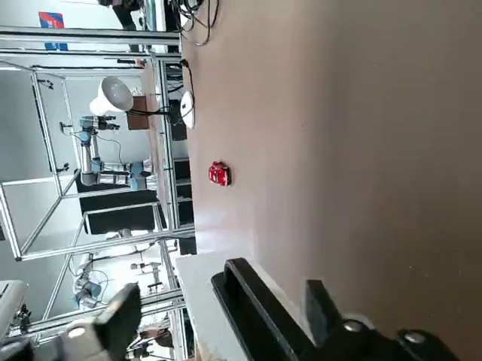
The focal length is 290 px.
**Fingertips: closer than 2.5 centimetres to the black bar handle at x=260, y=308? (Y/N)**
N

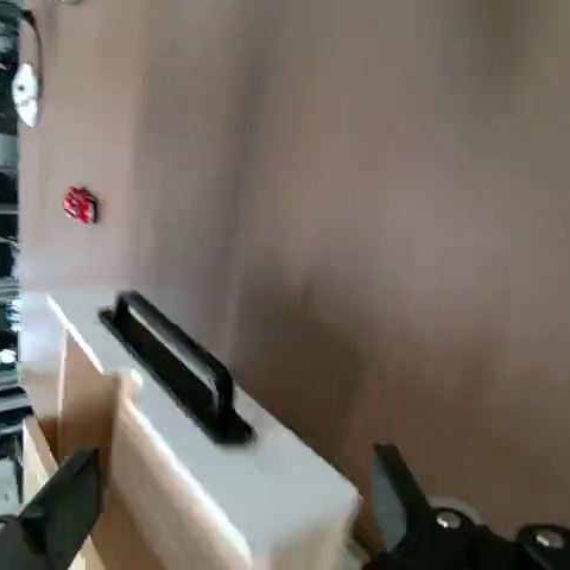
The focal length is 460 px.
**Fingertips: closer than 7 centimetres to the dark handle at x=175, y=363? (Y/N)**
N

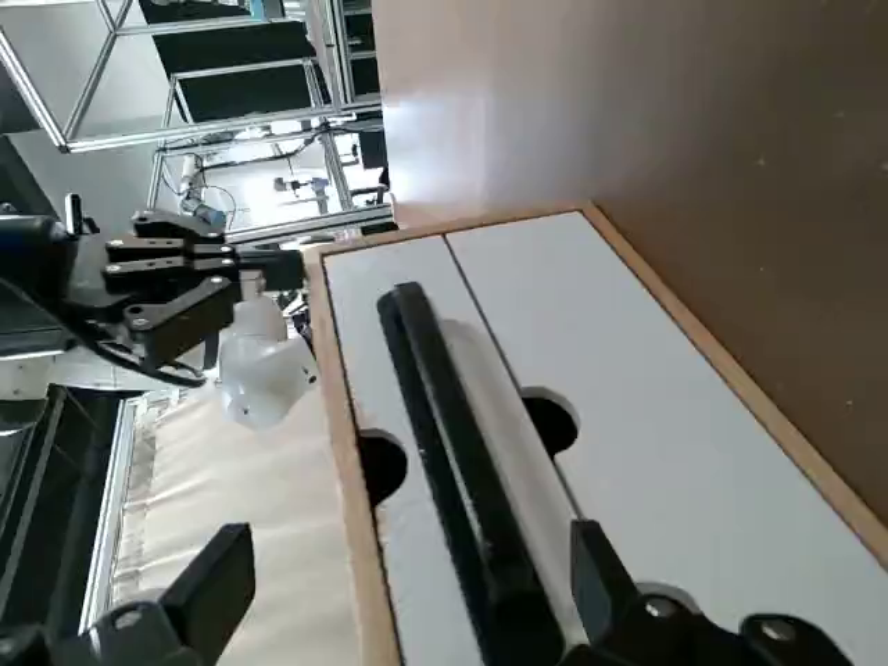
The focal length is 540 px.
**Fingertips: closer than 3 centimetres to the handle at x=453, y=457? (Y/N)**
N

